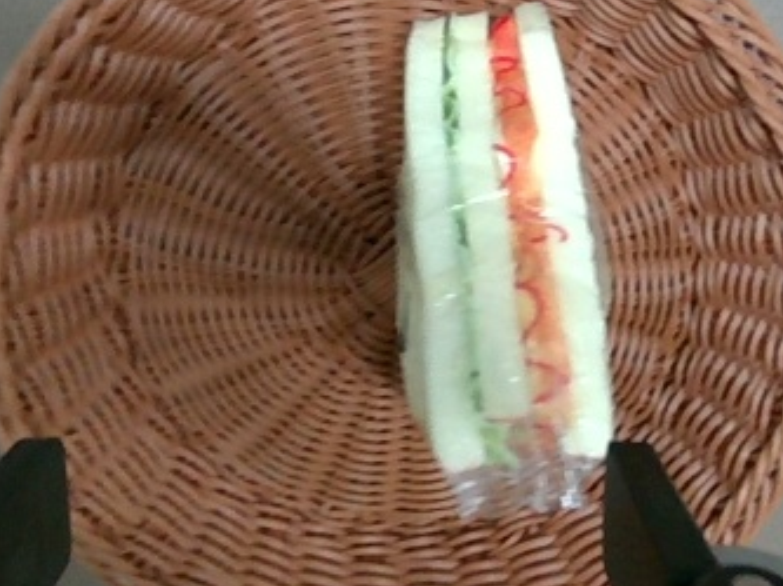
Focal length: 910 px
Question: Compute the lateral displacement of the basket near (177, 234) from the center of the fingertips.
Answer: 2.9 inches left

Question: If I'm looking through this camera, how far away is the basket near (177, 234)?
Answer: ~13.3 inches

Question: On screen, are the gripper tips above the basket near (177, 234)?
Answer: no

